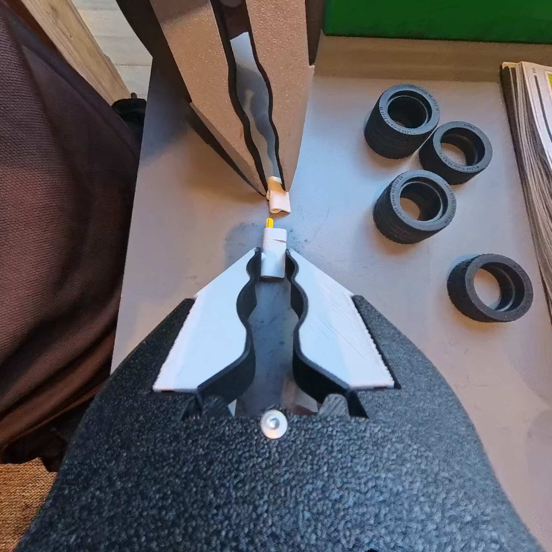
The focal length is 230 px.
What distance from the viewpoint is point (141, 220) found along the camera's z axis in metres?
0.157

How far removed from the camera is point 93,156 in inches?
6.47

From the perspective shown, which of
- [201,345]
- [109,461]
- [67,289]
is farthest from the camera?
[67,289]

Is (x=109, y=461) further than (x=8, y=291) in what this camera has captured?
No

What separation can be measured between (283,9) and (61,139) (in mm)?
144

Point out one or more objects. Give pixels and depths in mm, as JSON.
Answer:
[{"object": "yellow pin", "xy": [270, 223], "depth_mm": 154}]

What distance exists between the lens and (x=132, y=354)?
2.81 inches

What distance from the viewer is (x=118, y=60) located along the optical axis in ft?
3.316

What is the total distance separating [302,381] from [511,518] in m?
0.049

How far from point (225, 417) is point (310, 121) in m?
0.199

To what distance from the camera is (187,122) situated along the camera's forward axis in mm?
174

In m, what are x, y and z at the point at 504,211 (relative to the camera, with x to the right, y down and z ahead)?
(0.165, -0.046, 0.167)

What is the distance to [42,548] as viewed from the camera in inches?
1.52

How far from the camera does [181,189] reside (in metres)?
0.163

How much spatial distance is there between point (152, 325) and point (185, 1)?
15.8 centimetres

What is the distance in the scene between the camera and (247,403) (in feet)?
0.443

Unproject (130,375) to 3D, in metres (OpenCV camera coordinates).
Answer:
(-0.041, 0.028, 0.066)
